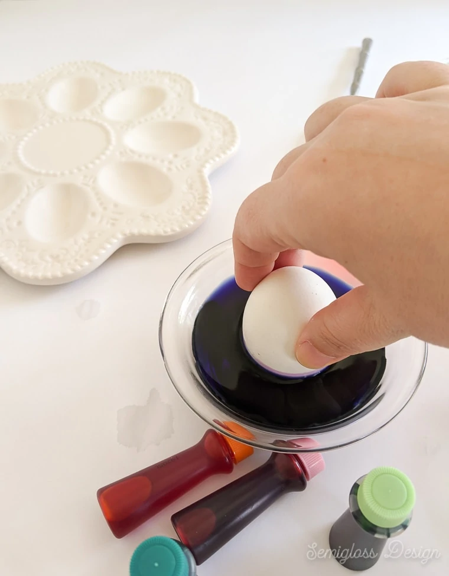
- What is the true 3D distance from the green bottle cap near x=386, y=497 to the red food coloring bottle near x=169, y=480? (Unit: m)
- 0.091 m
- Tell me the distance from the viewpoint to the glass bowl. (Unit: m)
- 0.295 m
- Which is nearer to us in this shot, the green bottle cap near x=386, y=497 or the orange bottle cap near x=237, y=445?
- the green bottle cap
- camera to the metal rod distance pls
(Unit: m)
- 0.504 m
